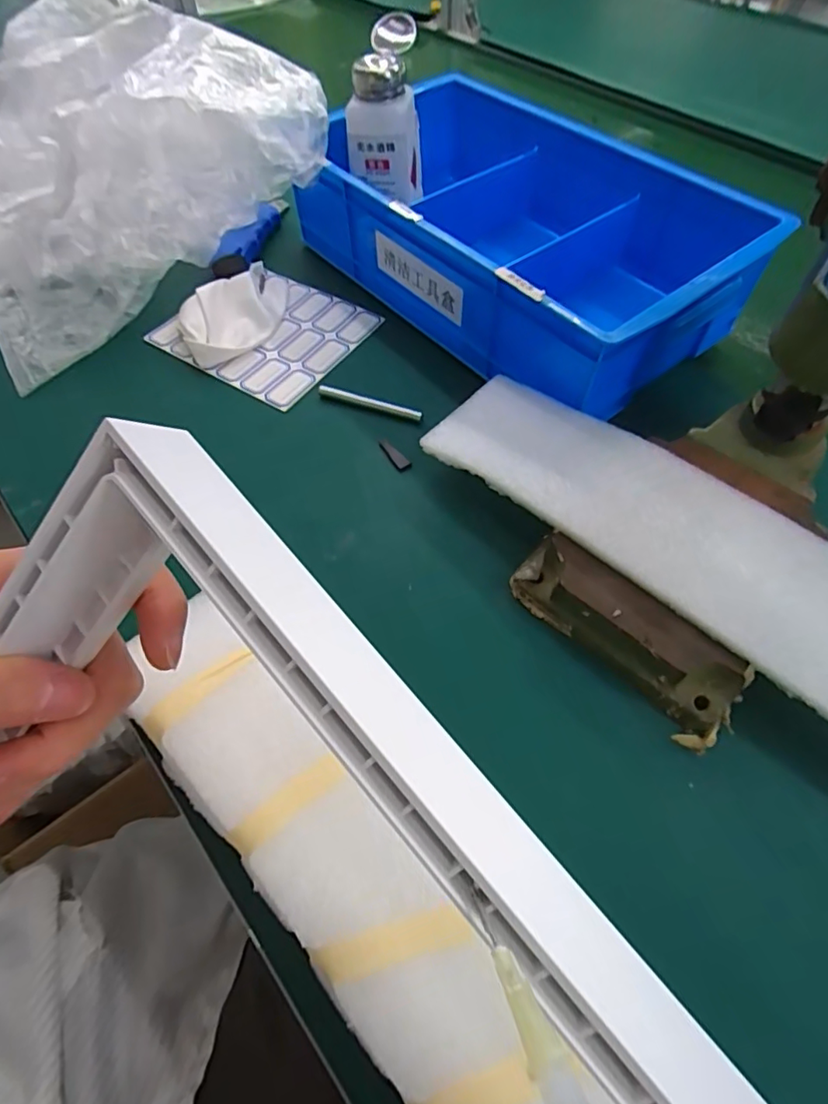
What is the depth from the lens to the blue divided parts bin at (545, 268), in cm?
41.9
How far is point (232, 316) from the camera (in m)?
0.42
